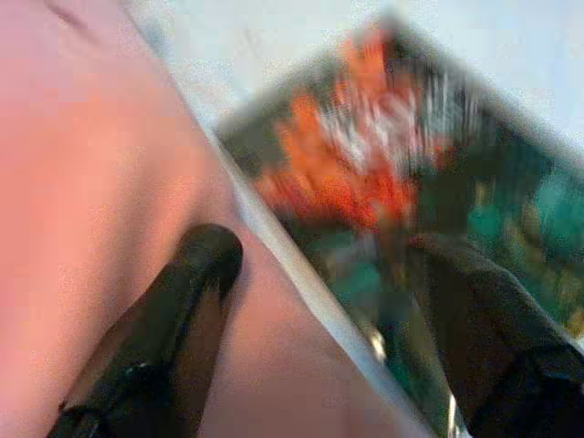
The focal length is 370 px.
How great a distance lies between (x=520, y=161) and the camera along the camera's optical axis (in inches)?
7.13

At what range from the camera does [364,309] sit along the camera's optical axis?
15.9cm

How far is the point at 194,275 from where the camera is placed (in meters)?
0.076

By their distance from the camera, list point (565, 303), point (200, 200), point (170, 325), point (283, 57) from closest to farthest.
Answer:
1. point (170, 325)
2. point (200, 200)
3. point (565, 303)
4. point (283, 57)

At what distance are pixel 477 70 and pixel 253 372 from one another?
21.1 cm

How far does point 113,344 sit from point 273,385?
47 millimetres

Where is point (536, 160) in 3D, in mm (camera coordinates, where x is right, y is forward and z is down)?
(119, 181, -30)

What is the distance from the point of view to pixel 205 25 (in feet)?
0.909

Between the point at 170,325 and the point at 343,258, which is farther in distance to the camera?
the point at 343,258

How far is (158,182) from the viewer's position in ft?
0.328

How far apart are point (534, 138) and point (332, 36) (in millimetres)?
138

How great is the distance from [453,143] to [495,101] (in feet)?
0.130

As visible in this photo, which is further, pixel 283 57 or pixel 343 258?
pixel 283 57

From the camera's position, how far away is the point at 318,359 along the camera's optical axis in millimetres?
111

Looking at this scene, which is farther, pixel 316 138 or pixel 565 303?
pixel 316 138

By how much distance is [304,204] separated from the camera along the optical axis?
0.188 meters

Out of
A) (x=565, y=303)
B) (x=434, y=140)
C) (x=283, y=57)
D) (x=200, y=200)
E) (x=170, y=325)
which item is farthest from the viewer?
(x=283, y=57)

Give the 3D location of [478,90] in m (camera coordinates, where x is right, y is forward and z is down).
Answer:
(0.103, 0.207, -0.073)

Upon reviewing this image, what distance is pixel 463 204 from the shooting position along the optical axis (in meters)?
0.176

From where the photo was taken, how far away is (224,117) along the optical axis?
22.9cm

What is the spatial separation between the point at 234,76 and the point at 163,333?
218mm

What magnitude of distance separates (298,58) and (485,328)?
8.56 inches

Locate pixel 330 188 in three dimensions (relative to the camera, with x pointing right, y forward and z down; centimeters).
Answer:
(1.8, 19.0, -1.6)
